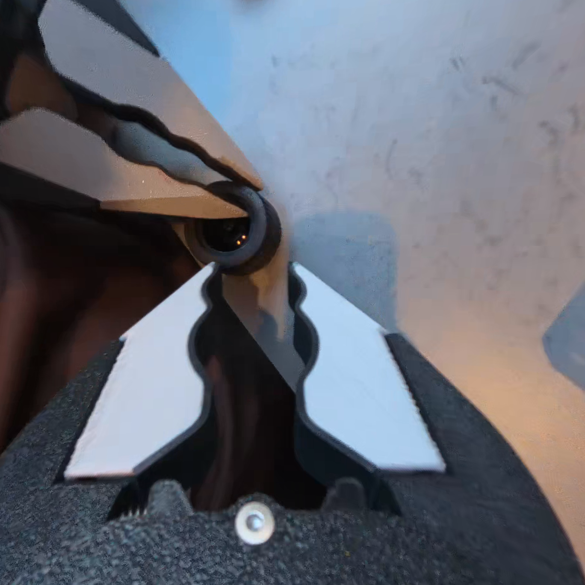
- Distance from camera: which is greater, the tyre at pixel (x=267, y=236) or the surface at (x=84, y=224)?
- The surface at (x=84, y=224)
- Which one is less deep in the scene, the surface at (x=516, y=300) or the surface at (x=14, y=474)?
- The surface at (x=14, y=474)
- What depth does the camera see the surface at (x=211, y=9) at?
- 20.0 centimetres
